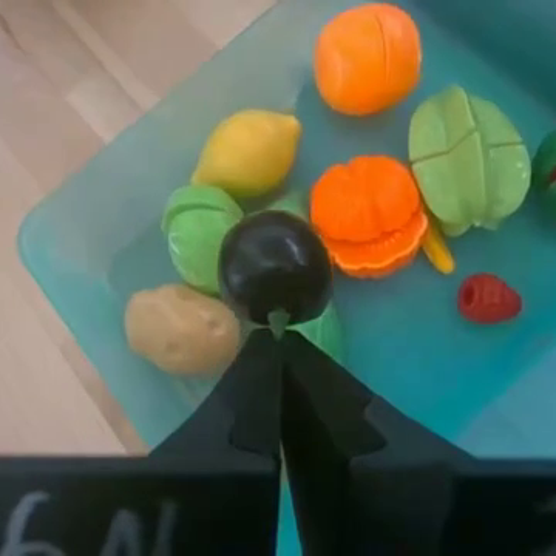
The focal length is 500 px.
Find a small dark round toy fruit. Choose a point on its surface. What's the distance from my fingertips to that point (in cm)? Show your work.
Where the fingertips would meet: pixel (281, 358), depth ≈ 10.9 cm
Small dark round toy fruit: pixel (274, 267), depth ≈ 11.0 cm
Forward = object depth - fingertip depth = 11.0 - 10.9 = 0.1 cm
Right of the fingertips ≈ -0.1 cm
Down from the fingertips ≈ -2.0 cm
Distance = sqrt(forward^2 + right^2 + down^2) = sqrt(0.1^2 + (-0.1)^2 + (-2.0)^2) = 2.0 cm
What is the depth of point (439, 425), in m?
0.23
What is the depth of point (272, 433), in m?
0.06
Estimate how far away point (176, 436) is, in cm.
6.2
